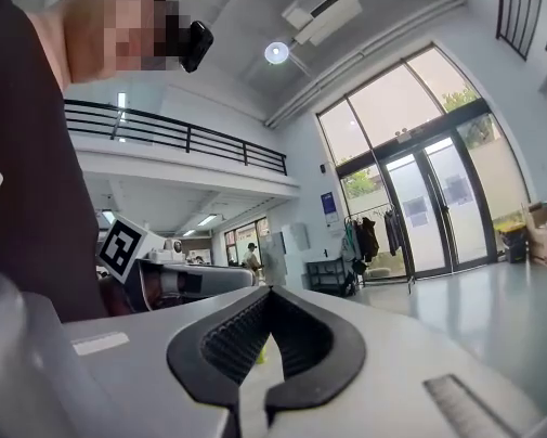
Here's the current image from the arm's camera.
Depth ordering question: the spot at pixel [287, 270] in front of the spot at pixel [170, 220] relative to the camera?
Options: No | Yes
Answer: Yes
Let me know whether the spot at pixel [368, 192] is farther from the camera than 100 centimetres.
Options: No | Yes
Answer: Yes
The spot at pixel [289, 235] is it farther from camera than the spot at pixel [411, 249]?
Options: Yes | No
Answer: Yes
Quick one: depth of the spot at pixel [257, 89]?
Options: 785 centimetres | 396 centimetres
Answer: 396 centimetres
